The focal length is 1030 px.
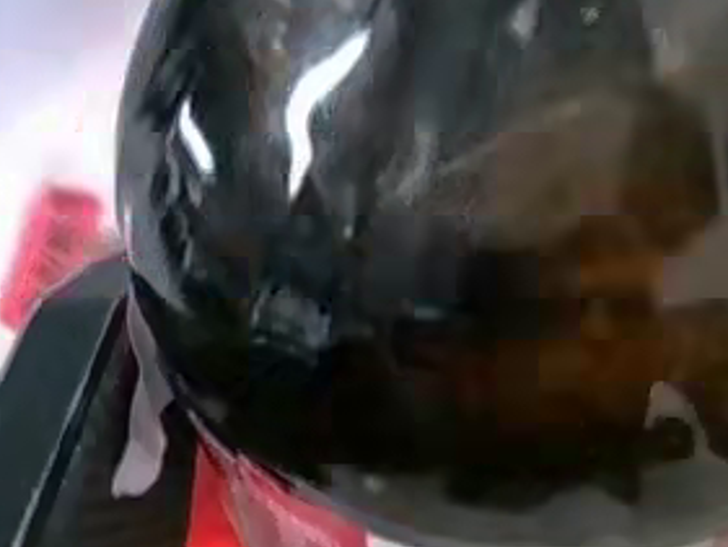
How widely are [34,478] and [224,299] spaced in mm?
16

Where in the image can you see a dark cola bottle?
[532,281]

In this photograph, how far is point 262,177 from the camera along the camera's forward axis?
6.2 centimetres

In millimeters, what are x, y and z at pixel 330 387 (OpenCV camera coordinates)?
(-2, 7, 63)

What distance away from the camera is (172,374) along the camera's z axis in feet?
0.235

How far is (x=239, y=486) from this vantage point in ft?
0.247

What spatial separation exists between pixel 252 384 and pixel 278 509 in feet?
0.037

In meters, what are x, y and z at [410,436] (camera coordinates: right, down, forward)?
(0.003, 0.010, 0.063)

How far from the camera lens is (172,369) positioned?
71 millimetres

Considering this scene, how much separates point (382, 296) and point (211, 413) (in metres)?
0.017

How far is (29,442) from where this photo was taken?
2.64 inches

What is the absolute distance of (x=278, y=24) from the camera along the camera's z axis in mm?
62

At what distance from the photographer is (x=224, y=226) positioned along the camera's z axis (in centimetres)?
6.4

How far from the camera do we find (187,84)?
0.212 ft
